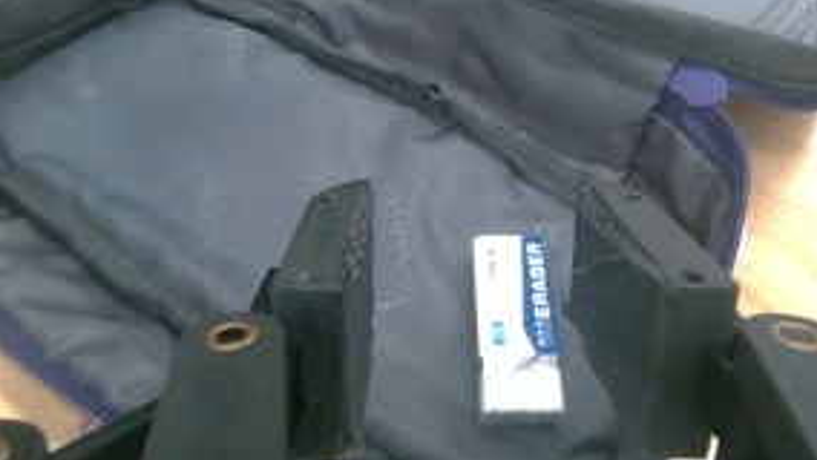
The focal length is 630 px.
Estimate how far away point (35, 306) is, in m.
0.130
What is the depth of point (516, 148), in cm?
17.9
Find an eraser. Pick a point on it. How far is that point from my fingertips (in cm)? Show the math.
Where the fingertips would meet: pixel (470, 242), depth ≈ 11.2 cm
Eraser: pixel (519, 326), depth ≈ 13.8 cm
Forward = object depth - fingertip depth = 13.8 - 11.2 = 2.6 cm
Right of the fingertips ≈ 1.3 cm
Down from the fingertips ≈ 2.0 cm
Distance = √(forward² + right² + down²) = √(2.6² + 1.3² + 2.0²) = 3.5 cm
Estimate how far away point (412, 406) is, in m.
0.138
